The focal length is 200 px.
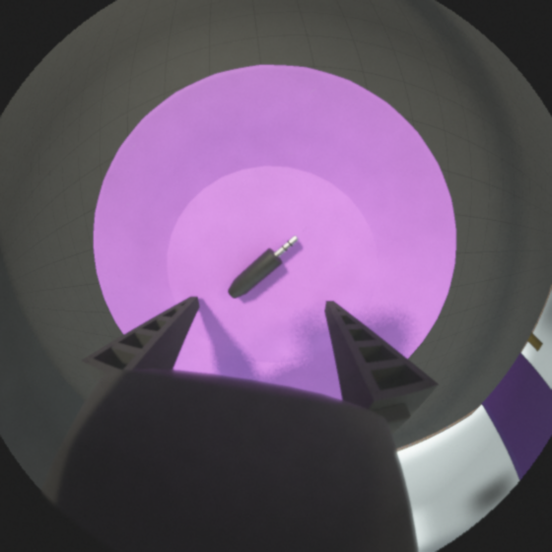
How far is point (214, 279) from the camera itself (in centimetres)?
10.7

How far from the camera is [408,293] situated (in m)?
0.101

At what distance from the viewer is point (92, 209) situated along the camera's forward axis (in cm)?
9.2

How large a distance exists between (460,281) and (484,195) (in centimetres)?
7.2

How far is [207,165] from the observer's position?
3.14 inches

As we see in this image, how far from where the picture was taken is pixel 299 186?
0.087m

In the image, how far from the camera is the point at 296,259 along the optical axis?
0.335ft

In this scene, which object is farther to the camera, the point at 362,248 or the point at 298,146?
the point at 362,248

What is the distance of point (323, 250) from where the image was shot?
100 millimetres

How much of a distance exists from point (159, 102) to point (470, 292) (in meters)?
0.268

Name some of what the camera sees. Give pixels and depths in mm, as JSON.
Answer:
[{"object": "plate", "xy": [262, 190], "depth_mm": 88}, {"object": "plug", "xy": [259, 269], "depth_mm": 94}]

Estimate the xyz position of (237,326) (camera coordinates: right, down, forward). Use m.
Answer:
(-0.025, 0.032, 0.120)

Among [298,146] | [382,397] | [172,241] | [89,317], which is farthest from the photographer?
[89,317]

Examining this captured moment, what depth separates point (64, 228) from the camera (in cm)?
9.5

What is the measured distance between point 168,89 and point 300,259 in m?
0.129

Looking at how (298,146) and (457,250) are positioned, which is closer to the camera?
(298,146)

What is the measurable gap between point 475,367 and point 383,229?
304 millimetres

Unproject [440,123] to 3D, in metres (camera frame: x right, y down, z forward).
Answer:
(0.103, -0.096, 0.066)
